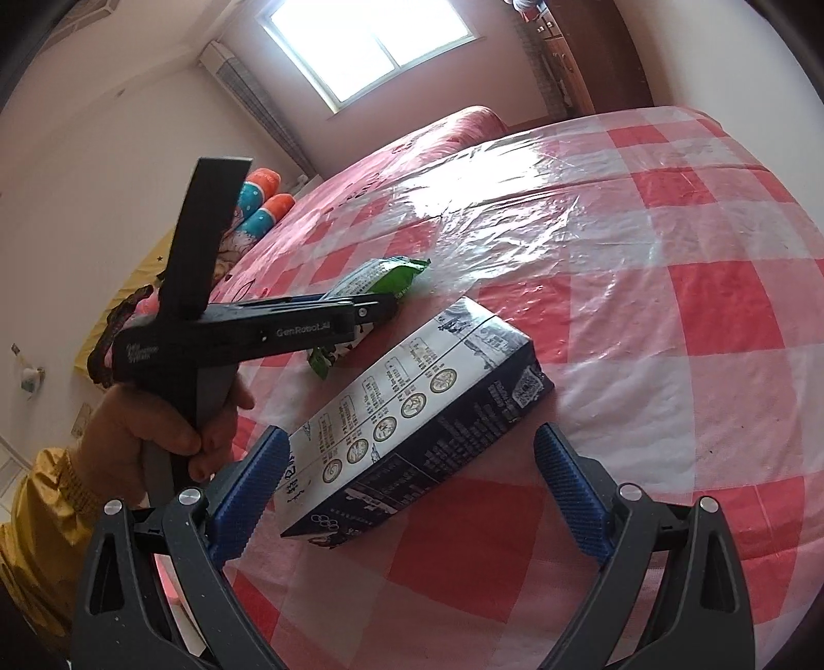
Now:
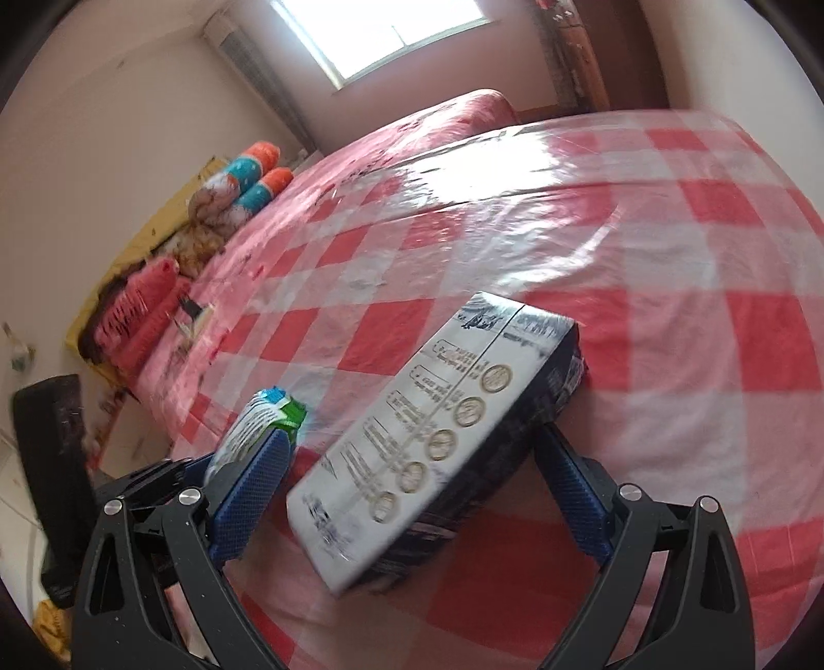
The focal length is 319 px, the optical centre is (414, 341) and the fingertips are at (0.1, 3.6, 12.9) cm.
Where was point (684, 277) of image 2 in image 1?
[628, 258]
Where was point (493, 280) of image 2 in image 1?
[455, 281]
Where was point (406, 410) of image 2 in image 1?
[372, 394]
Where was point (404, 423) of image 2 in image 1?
[367, 405]
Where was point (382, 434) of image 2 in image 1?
[350, 411]
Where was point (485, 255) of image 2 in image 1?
[450, 260]
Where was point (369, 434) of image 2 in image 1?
[342, 409]
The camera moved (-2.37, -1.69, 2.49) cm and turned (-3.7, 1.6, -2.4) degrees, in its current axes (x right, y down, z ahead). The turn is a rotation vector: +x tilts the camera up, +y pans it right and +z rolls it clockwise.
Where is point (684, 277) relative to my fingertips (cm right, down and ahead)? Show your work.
Match in image 1: (628, 258)
Lens distortion: too large to triangulate
Estimated depth ~ 11.7 cm
Right of the camera ~ 13.9 cm
Down from the camera ~ -3.3 cm
From the fingertips = (right, down, depth) - fingertips = (13.9, -3.3, 11.7) - (0.1, 3.6, 12.9) = (13.8, -6.9, -1.2) cm
Between the fingers? no
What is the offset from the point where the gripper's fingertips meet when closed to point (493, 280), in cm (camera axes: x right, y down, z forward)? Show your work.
Match in image 1: (455, 281)
Lens distortion: small
Without the rotation = (455, 281) rotated by (3.7, -1.6, 2.4) degrees = (449, 261)
Disparity in x = 449 - 493 = -44 px
Pixels from centre = 449 - 414 = 35 px
Depth = (focal length * move right - pixels from centre * move ahead) / disparity = (319 * (-2.37) - 35 * 2.49) / (-44) = (-756.03 - 87.15) / (-44) = -843.18 / (-44) = 19.2 cm
Right of the camera ~ 4.9 cm
Down from the camera ~ -3.8 cm
From the fingertips = (right, down, depth) - fingertips = (4.9, -3.8, 19.2) - (0.1, 3.6, 12.9) = (4.8, -7.4, 6.3) cm
Between the fingers? no
